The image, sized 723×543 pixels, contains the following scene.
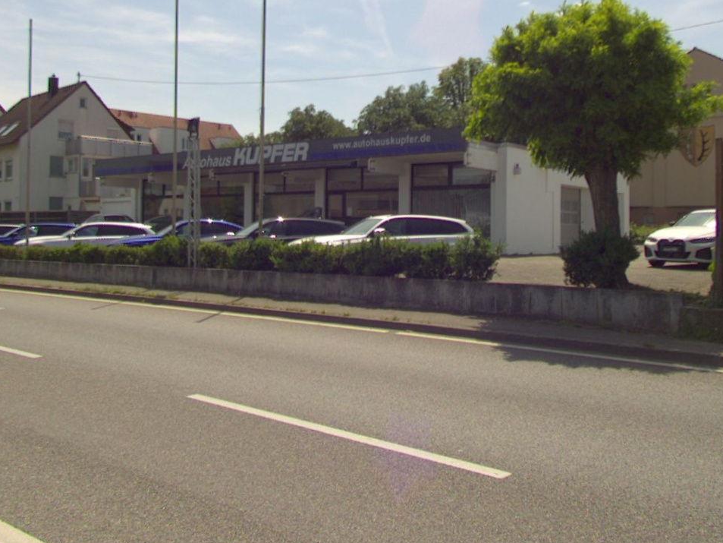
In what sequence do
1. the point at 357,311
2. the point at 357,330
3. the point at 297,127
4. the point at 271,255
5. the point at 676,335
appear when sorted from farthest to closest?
1. the point at 297,127
2. the point at 271,255
3. the point at 357,311
4. the point at 357,330
5. the point at 676,335

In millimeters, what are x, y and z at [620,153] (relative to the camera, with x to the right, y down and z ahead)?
(3462, -1538, 10146)

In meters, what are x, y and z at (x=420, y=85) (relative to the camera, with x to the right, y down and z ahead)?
(4.41, -13.45, 55.68)

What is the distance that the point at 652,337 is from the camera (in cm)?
865

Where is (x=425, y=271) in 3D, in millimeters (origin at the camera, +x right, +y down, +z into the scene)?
(997, -12, 11797)

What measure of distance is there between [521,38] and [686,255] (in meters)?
10.4

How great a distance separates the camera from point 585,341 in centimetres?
846

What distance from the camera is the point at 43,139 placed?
51.7m

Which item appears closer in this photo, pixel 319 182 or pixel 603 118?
pixel 603 118

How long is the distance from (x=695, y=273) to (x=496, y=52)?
946 cm

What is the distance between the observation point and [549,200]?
27230 mm

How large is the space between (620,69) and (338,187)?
74.0 feet

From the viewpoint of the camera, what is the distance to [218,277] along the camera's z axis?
1485cm

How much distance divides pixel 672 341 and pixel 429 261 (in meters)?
4.04

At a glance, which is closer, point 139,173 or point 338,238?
point 338,238

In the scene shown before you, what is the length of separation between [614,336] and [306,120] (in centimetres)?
5466

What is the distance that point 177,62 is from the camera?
17.0m

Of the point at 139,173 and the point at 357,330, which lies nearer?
the point at 357,330

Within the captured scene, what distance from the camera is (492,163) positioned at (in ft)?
80.2

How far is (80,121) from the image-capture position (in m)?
53.6

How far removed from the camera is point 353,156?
25.5m

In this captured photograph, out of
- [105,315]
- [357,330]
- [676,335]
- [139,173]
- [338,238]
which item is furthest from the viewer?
[139,173]

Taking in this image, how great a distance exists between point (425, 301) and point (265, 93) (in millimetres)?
6016
